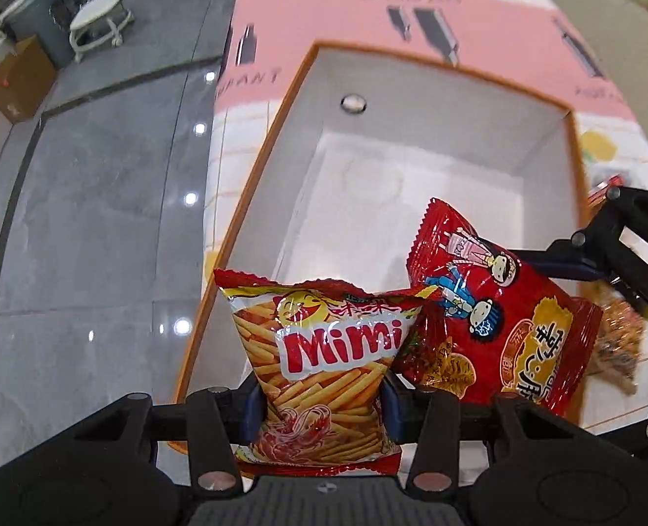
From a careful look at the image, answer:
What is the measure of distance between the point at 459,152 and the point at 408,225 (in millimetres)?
93

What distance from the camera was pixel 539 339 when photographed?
0.518ft

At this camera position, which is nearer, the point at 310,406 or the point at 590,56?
the point at 310,406

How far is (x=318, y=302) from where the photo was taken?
11.6 centimetres

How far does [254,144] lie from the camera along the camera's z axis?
35.3 centimetres

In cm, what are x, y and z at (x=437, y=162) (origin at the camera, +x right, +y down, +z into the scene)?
(11.0, -9.9, 33.8)

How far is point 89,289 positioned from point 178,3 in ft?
4.092

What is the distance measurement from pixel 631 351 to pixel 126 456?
38.1cm

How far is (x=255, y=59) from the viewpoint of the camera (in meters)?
0.411

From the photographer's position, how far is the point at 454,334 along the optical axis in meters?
0.166

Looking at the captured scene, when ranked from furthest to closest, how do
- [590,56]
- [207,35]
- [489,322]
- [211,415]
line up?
[207,35] > [590,56] > [489,322] > [211,415]

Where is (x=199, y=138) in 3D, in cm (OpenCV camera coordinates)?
(-32.2, -32.6, 87.8)

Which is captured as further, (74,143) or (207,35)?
(207,35)

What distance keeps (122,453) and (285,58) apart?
0.456 meters

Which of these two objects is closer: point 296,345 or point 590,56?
point 296,345

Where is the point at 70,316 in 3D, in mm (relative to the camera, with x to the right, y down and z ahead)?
(-609, 116, 723)

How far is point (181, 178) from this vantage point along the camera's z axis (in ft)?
2.740

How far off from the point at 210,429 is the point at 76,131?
4.107ft

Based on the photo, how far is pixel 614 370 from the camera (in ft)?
0.833

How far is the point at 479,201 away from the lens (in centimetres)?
32.2

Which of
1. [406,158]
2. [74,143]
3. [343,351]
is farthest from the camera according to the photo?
[74,143]

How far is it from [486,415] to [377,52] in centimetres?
26.7

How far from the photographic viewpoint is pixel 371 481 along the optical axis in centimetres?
5.9
